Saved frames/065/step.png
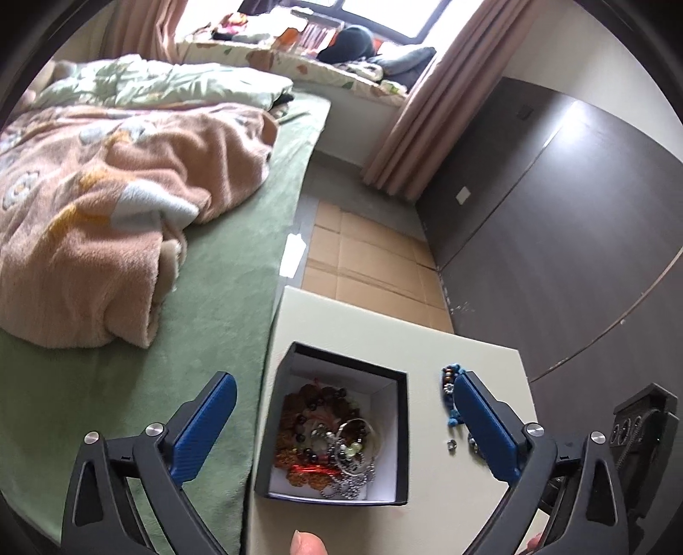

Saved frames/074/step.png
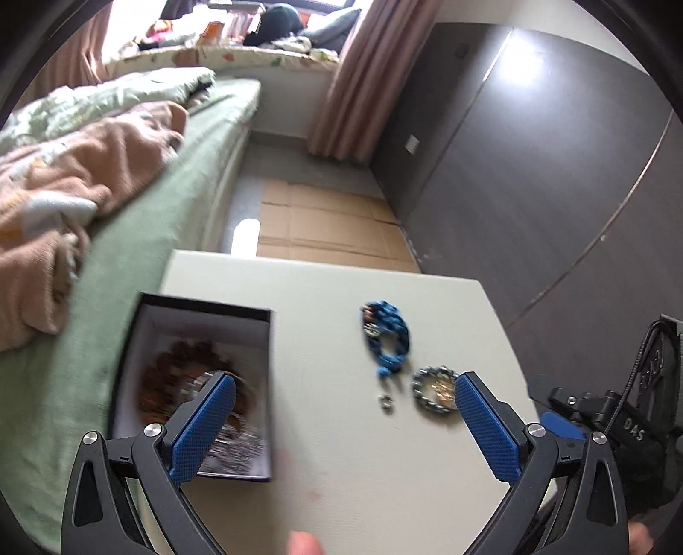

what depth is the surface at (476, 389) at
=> 8.8 centimeters
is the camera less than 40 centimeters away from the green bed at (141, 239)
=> yes
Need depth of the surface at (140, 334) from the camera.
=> 14.7 centimeters
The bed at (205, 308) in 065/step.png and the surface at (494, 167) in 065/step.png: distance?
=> 135.9 centimeters
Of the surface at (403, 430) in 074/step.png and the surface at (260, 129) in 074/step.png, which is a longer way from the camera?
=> the surface at (260, 129) in 074/step.png
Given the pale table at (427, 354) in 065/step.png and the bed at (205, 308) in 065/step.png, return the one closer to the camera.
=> the bed
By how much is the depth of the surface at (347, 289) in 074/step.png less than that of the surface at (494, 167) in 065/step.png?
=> 73.6 centimeters
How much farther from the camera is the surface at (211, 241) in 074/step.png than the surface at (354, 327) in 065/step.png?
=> 25.8 centimeters
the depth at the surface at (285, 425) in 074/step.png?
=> 18.7 centimeters
